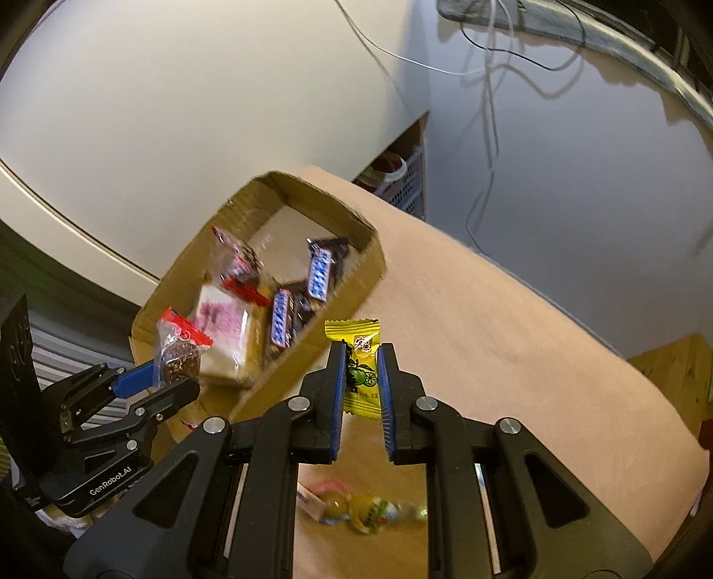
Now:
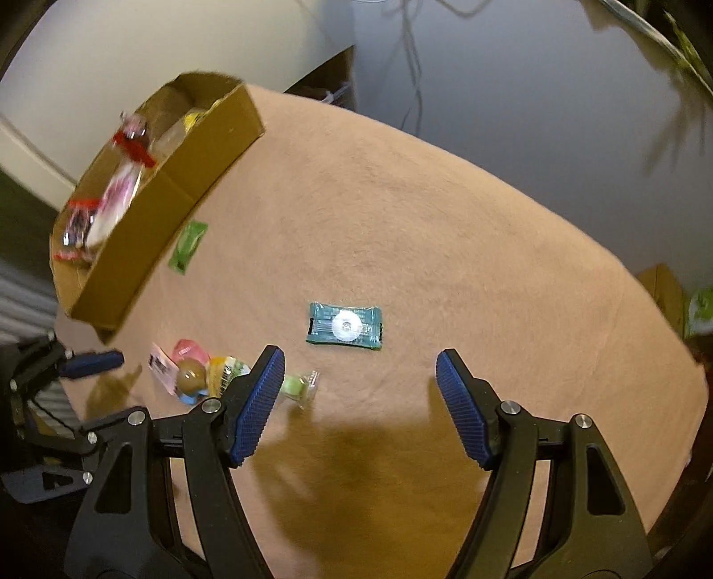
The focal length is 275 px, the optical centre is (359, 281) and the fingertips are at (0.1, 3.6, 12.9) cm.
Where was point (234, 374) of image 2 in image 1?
[381, 510]
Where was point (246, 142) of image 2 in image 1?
[371, 287]
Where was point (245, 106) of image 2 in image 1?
[377, 258]
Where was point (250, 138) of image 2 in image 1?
[373, 281]
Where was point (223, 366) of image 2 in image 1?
[371, 503]
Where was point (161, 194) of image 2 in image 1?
[299, 359]
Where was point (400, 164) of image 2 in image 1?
[516, 332]
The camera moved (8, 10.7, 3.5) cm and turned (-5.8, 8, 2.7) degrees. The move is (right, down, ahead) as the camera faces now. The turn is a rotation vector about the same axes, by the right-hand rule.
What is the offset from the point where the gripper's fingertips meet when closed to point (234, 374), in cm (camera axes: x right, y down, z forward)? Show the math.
Match in image 1: (381, 510)
Lens distortion: too large to triangulate
Depth ≈ 14.7 cm
Right of the camera ≈ -7.5 cm
Down from the camera ≈ 5.7 cm
From the fingertips = (right, down, depth) - fingertips = (-7.5, 5.7, 14.7) - (0.1, 3.6, 12.9) = (-7.6, 2.1, 1.8) cm
Is that point where the fingertips would close? no
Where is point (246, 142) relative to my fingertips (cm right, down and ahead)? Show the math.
Match in image 1: (371, 287)
Lens distortion: too large to triangulate
Depth ≈ 21.2 cm
Right of the camera ≈ -10.3 cm
Down from the camera ≈ -12.7 cm
From the fingertips = (right, down, depth) - fingertips = (-10.3, -12.7, 21.2) - (0.1, 3.6, 12.9) = (-10.4, -16.3, 8.3) cm
Is that point where the fingertips would close? no
